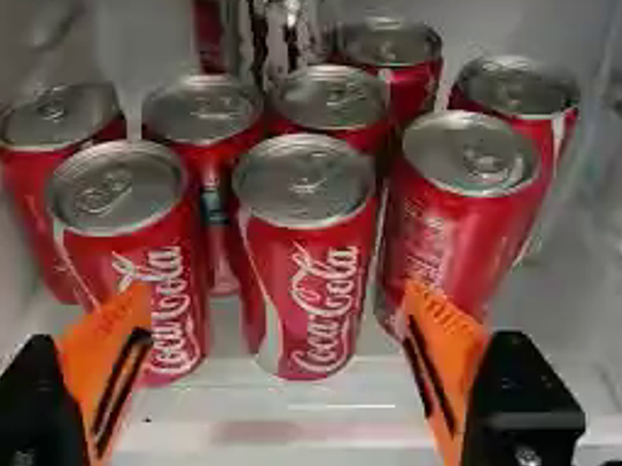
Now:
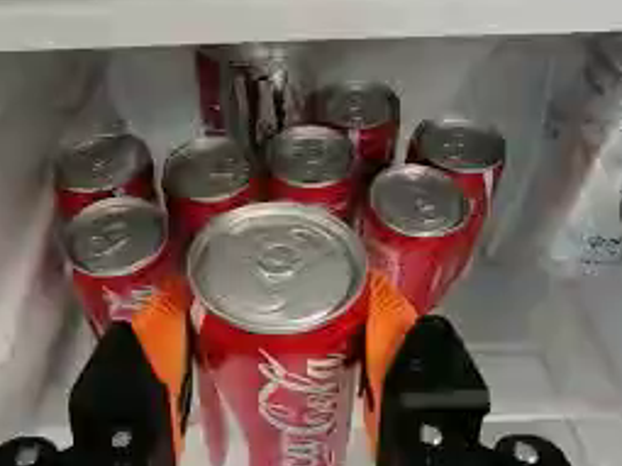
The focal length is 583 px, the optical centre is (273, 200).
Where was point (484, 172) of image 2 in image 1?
[552, 118]
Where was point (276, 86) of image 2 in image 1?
[288, 20]
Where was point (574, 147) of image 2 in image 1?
out of view
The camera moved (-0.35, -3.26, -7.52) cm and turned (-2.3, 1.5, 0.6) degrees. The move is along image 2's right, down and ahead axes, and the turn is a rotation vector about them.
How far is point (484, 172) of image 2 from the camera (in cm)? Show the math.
In image 1: (552, 118)
Lens distortion: small
Corrected for the turn = (552, 118) rotated by (2.3, -1.5, -0.6) degrees = (534, 92)
Disparity in y = 92 - 172 = -80 px
Pixels from centre = 92 - 200 = -108 px
Depth = (focal length * move down - pixels from centre * move ahead) / disparity = (583 * (-3.26) - (-108) * (-7.52)) / (-80) = (-1900.58 - 812.16) / (-80) = -2712.74 / (-80) = 33.9 cm
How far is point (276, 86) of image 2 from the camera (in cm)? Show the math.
In image 1: (288, 20)
Lens distortion: small
Corrected for the turn = (288, 20) rotated by (2.3, -1.5, -0.6) degrees = (271, -6)
Disparity in y = -6 - 86 = -92 px
Pixels from centre = -6 - 200 = -206 px
Depth = (focal length * move down - pixels from centre * move ahead) / disparity = (583 * (-3.26) - (-206) * (-7.52)) / (-92) = (-1900.58 - 1549.12) / (-92) = -3449.7 / (-92) = 37.5 cm
